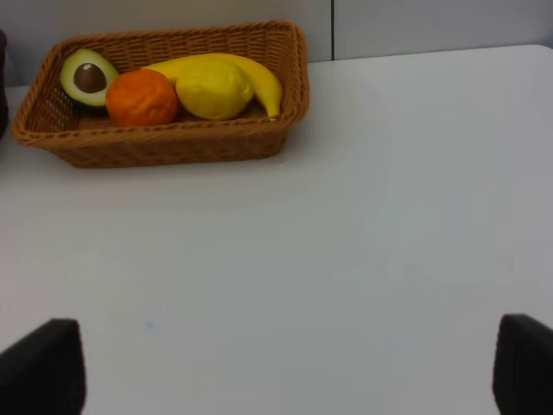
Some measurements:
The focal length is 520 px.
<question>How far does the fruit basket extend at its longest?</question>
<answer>approximately 0.297 m</answer>
